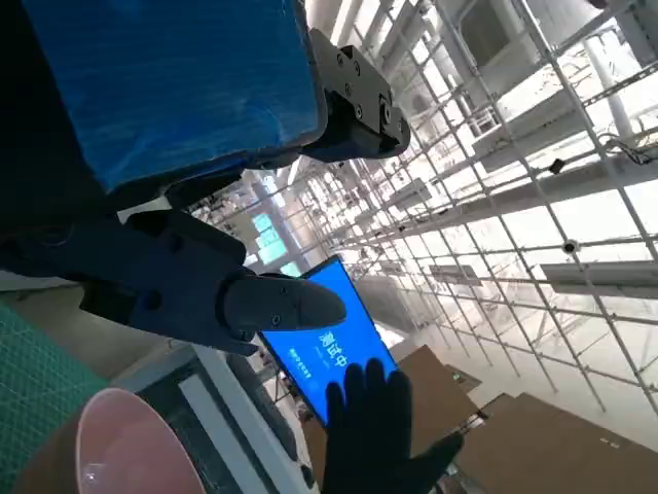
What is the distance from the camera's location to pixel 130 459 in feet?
1.144

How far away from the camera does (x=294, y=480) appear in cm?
108.4

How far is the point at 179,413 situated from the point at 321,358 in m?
0.452

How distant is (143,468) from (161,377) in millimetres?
772

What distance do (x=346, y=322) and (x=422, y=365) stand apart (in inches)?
113.90

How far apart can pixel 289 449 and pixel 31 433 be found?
0.946 meters

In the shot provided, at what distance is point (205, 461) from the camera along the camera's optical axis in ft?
3.468

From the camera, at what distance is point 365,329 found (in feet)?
4.373

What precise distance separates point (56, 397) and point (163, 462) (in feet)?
0.516

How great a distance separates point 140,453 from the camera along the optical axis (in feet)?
1.164

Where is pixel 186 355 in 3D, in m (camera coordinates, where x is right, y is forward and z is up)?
(-0.378, 1.076, -0.283)

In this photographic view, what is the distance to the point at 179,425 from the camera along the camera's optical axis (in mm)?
1056

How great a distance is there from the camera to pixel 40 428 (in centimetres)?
37.8

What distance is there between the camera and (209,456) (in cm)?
105.8

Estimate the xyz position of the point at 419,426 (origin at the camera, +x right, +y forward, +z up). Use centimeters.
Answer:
(81.4, 354.1, -156.0)

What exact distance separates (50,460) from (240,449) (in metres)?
0.922

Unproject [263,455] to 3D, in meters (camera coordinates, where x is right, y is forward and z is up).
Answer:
(-0.171, 1.075, -0.551)

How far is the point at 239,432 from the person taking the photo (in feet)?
3.537
